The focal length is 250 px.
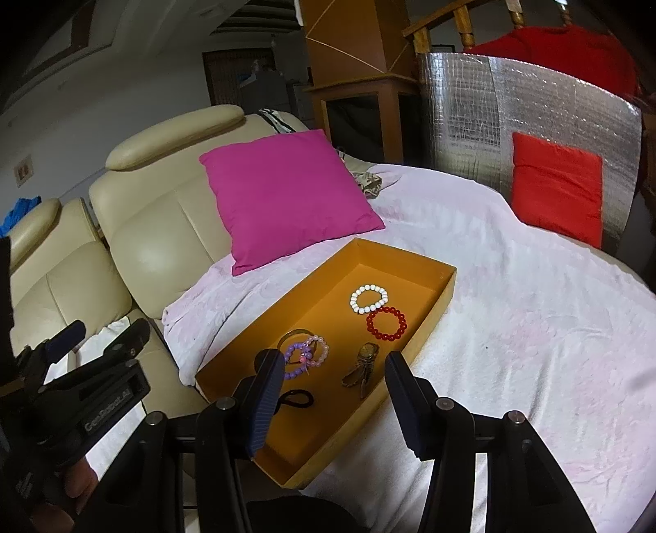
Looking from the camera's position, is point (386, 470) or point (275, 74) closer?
point (386, 470)

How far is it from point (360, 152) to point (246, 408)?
1.132 meters

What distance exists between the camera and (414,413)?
78 mm

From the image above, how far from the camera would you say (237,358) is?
13.47 inches

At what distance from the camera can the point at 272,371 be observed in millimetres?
105

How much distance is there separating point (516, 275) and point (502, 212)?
257 mm

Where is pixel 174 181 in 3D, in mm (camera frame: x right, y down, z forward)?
(-465, -319, 593)

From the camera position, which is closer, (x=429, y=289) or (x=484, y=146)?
(x=429, y=289)

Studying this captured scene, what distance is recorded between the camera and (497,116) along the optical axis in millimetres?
668

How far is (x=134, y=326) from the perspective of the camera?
0.135m

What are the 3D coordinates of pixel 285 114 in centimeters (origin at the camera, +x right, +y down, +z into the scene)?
(-20.3, -77.3, 91.1)

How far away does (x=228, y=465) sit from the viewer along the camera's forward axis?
5.3 cm

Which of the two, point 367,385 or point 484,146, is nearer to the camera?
point 367,385

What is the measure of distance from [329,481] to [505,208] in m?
0.767

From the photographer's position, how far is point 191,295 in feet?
1.763

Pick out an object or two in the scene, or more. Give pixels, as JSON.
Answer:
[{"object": "bracelets", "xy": [368, 299]}]

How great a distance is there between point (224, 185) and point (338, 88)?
0.718 meters

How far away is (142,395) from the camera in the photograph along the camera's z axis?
0.096 m
